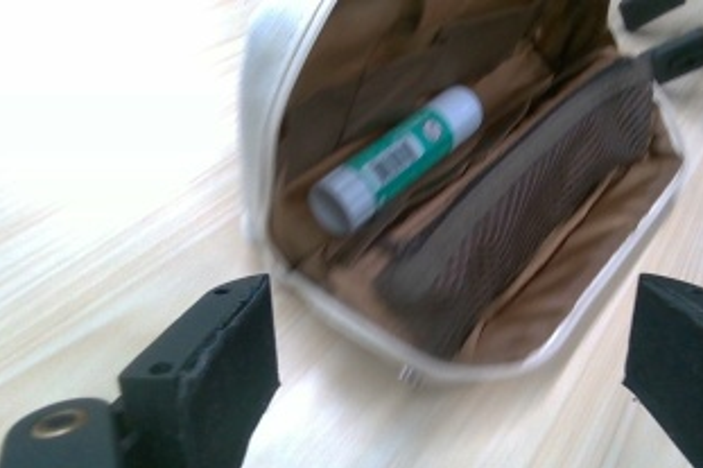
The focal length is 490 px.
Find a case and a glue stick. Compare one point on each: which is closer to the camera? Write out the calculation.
Case: pixel (462, 286), depth ≈ 16.5 cm
Glue stick: pixel (378, 172), depth ≈ 20.5 cm
Compare the depths: 16.5 < 20.5
Closer to the camera: case
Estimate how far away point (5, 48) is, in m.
0.263
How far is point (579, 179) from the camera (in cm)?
22.0
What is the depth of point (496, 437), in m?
0.177
